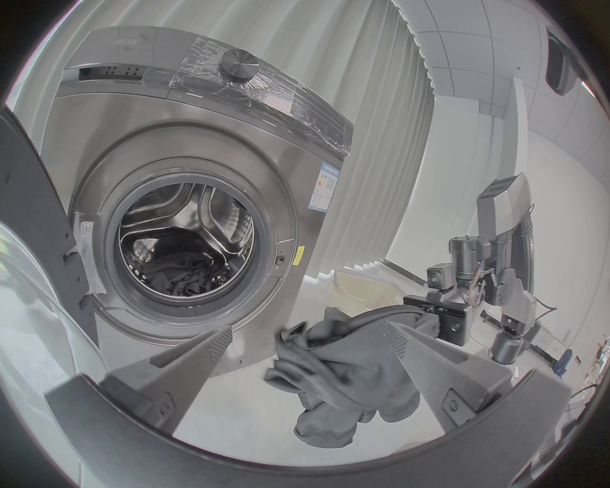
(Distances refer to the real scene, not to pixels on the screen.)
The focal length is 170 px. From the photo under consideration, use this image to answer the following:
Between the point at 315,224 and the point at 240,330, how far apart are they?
0.35 m

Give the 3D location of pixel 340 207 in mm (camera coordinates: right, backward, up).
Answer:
(254, -1144, 254)

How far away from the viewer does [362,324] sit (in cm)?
17.8

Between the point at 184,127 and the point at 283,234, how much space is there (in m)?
0.27

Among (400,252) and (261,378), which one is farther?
(400,252)

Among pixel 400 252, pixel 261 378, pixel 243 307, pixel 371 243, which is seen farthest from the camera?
pixel 400 252

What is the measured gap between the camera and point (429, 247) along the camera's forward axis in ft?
6.37

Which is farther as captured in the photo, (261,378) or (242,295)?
(261,378)

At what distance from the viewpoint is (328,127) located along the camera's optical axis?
11.73 inches

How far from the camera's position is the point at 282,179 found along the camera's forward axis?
0.982 ft

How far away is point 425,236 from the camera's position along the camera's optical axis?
1968mm

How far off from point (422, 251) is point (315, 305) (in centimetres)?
189.5

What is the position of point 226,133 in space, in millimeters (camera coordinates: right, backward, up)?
(-117, -206, 166)

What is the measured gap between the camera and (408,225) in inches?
83.20

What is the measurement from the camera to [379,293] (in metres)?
0.83

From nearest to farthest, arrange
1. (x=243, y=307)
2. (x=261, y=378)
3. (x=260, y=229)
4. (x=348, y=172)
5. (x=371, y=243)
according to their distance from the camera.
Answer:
(x=260, y=229), (x=243, y=307), (x=261, y=378), (x=348, y=172), (x=371, y=243)

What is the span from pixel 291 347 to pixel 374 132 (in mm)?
1353

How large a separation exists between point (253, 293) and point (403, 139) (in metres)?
1.84

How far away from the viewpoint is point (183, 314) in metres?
0.30

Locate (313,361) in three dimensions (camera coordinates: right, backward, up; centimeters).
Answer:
(1.0, -15.6, -12.8)

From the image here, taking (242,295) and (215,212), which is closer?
(242,295)

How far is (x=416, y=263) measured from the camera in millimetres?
2082

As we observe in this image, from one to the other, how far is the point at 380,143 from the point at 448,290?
1328 millimetres
